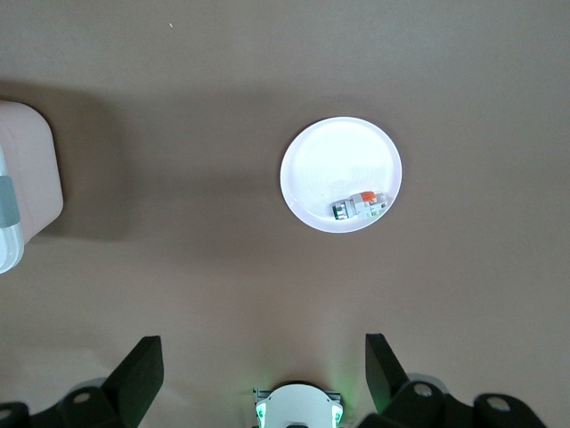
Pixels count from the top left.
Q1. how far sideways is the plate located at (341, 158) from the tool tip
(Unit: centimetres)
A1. 9.8 cm to the right

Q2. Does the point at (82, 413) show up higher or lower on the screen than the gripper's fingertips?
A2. lower

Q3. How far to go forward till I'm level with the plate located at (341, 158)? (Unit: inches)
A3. 14.9 in

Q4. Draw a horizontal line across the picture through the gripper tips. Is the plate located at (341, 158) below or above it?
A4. above

